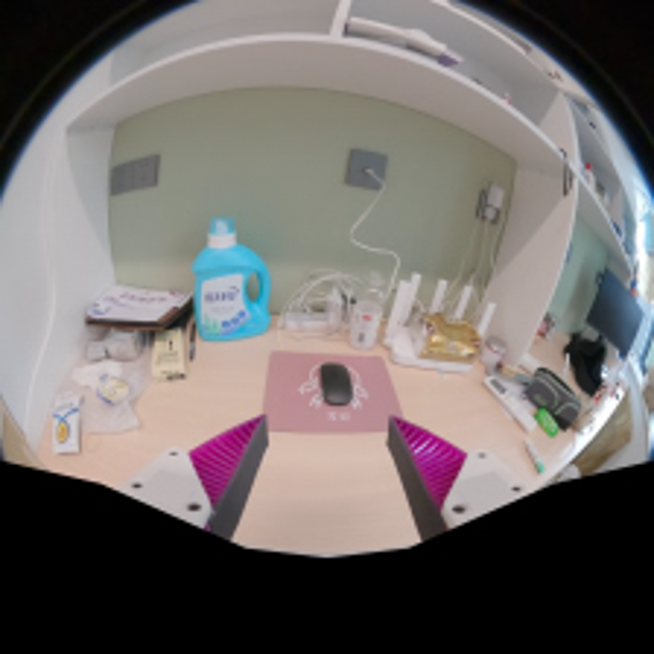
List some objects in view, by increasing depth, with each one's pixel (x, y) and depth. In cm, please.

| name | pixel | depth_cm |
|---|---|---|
| pink mouse pad | [293, 404] | 45.0 |
| white power strip | [512, 404] | 46.4 |
| black computer mouse | [334, 378] | 49.2 |
| brown clipboard | [173, 313] | 50.0 |
| blue detergent bottle | [223, 310] | 52.6 |
| gold foil package | [433, 337] | 54.7 |
| clear plastic bottle | [369, 308] | 54.8 |

